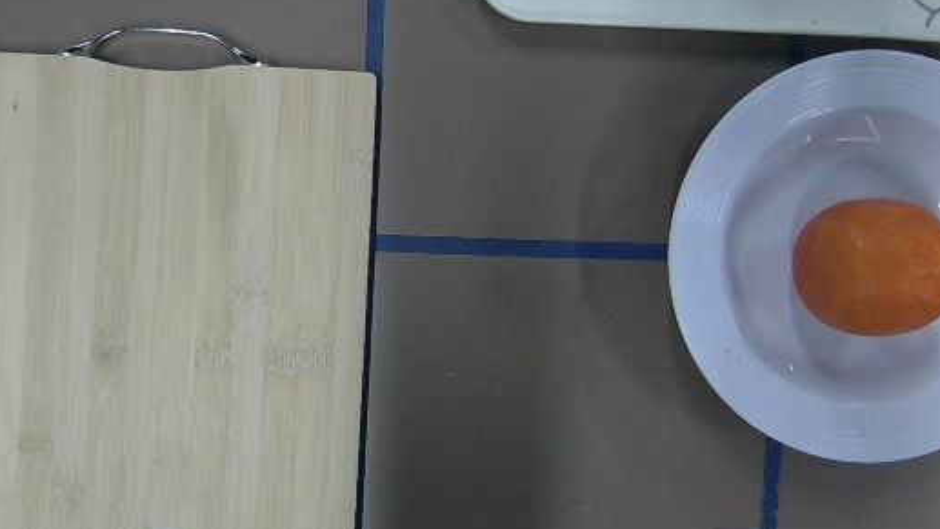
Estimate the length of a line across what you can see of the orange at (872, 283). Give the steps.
True size ≈ 7.0 cm
Edge pixels: (872, 199), (872, 335)
Size in the image = 335 - 199 = 136 px
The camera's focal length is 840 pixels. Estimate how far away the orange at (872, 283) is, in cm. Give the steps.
Depth = focal length × true size / size in the image = 840 × 7.0 / 136 = 43.2 cm
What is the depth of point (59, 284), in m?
0.462
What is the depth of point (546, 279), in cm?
48.2
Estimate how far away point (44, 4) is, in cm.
47.0
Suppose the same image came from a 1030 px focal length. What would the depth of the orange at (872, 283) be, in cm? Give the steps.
Depth = focal length × true size / size in the image = 1030 × 7.0 / 136 = 53.0 cm
